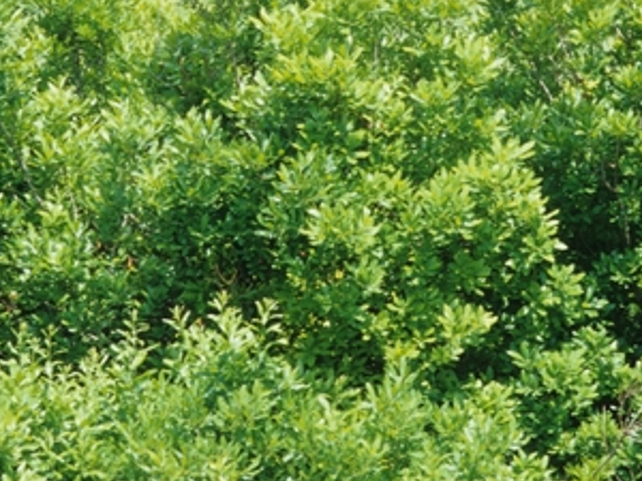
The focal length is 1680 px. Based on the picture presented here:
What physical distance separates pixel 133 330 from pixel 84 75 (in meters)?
1.71

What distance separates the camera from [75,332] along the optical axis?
727 cm

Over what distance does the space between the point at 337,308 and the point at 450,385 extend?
0.63 meters

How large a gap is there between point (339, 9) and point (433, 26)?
485mm

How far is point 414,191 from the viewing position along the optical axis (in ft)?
24.0

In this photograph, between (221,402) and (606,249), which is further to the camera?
(606,249)

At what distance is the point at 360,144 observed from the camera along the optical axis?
24.3 feet

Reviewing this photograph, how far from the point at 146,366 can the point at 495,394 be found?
5.12 ft

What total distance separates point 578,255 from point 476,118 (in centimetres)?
98

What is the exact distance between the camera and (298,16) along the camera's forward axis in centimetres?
739

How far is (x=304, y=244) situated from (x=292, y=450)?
931 millimetres

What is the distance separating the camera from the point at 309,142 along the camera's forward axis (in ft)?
23.7

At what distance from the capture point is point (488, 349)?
24.7 feet

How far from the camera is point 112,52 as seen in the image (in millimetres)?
8232

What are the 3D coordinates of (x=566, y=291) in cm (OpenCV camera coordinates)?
(107, 23, 740)

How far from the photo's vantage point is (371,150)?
24.3 ft

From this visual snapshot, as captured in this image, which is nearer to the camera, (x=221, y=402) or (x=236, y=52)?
(x=221, y=402)

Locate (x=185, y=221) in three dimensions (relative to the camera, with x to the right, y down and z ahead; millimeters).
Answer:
(-590, -84, 7253)

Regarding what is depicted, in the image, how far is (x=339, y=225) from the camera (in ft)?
22.7

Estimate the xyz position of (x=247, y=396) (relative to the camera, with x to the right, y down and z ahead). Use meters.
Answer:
(-0.29, 0.62, 6.65)
